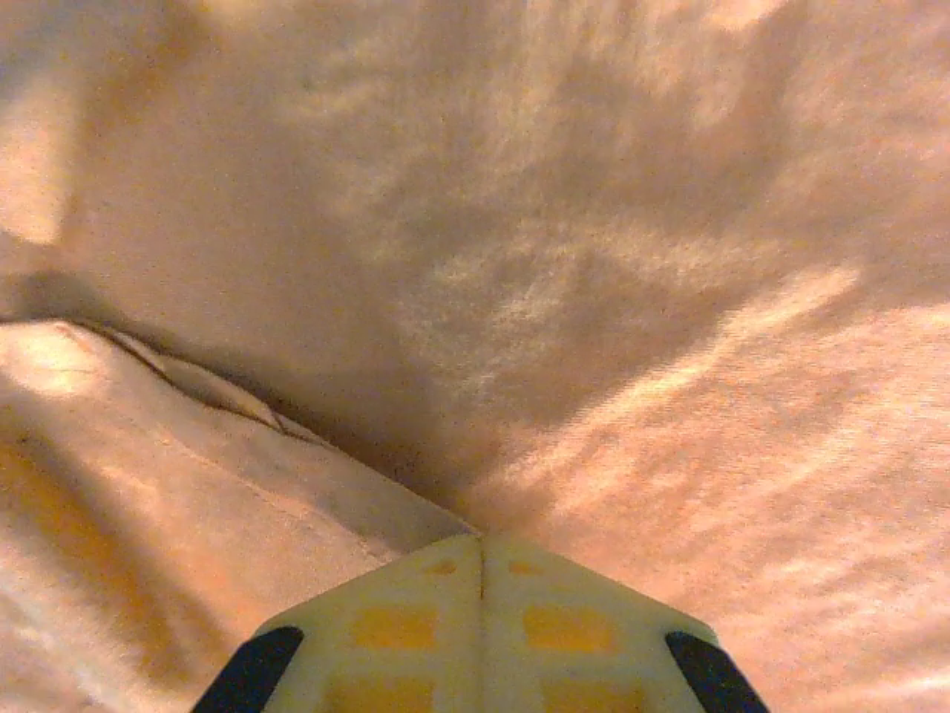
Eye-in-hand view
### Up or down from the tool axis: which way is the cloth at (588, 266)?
Shift up.

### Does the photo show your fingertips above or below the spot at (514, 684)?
In the photo, the fingertips are above the spot at (514, 684).

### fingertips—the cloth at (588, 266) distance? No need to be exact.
Close to 6 cm.

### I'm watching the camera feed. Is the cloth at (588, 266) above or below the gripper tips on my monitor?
The cloth at (588, 266) appears above the gripper tips in the shot.

